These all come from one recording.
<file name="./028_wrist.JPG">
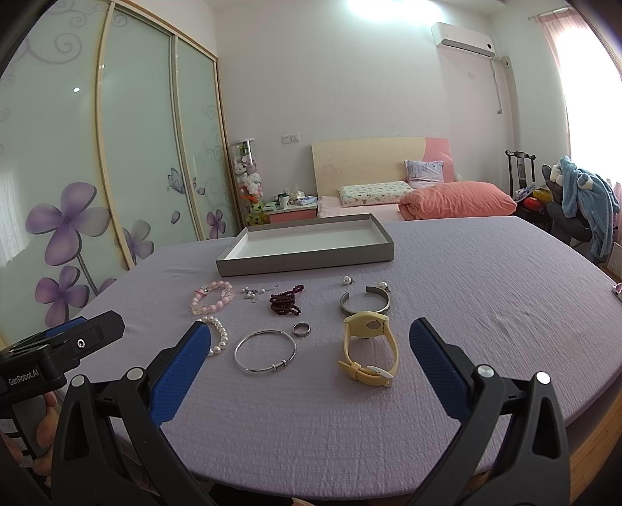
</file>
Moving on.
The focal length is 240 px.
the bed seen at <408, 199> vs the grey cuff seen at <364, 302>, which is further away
The bed.
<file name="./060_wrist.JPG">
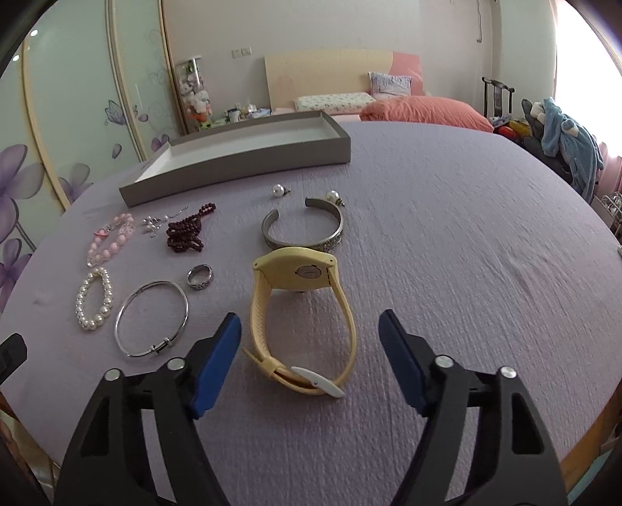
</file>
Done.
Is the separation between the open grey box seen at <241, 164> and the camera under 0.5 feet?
No.
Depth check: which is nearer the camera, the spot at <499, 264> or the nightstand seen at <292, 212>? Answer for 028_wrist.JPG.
The spot at <499, 264>.
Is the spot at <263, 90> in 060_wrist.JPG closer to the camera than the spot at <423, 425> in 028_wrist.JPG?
No.
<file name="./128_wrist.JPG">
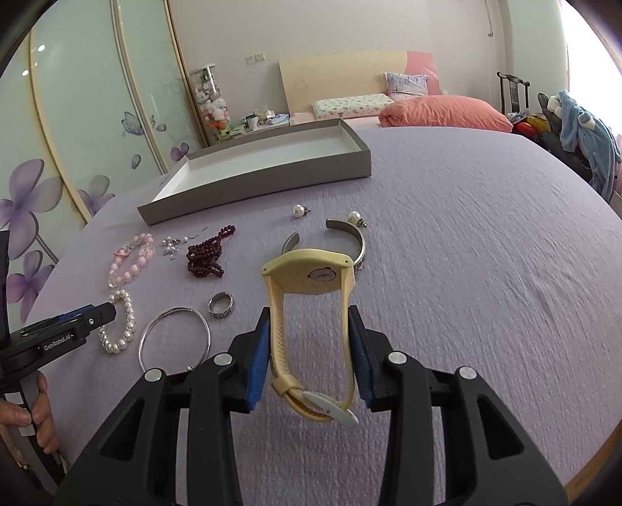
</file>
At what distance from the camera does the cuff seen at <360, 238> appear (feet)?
0.6 feet.
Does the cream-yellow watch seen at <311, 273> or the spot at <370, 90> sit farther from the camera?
The spot at <370, 90>.
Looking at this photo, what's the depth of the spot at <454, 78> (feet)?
5.4 feet.
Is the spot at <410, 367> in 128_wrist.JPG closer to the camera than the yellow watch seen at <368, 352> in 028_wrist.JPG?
Yes.
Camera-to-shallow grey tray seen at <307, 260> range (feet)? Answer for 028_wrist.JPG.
1.3 feet.
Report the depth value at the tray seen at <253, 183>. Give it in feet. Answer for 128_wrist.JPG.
0.9 feet.
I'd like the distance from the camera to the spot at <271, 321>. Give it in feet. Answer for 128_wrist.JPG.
0.3 feet.
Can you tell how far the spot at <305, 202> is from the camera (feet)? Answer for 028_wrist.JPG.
7.3 feet.
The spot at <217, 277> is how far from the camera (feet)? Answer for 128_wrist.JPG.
0.6 feet.
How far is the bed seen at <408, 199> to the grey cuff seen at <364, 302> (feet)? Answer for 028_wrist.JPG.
4.2 feet.
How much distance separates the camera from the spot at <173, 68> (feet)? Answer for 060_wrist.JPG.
4.7 feet.
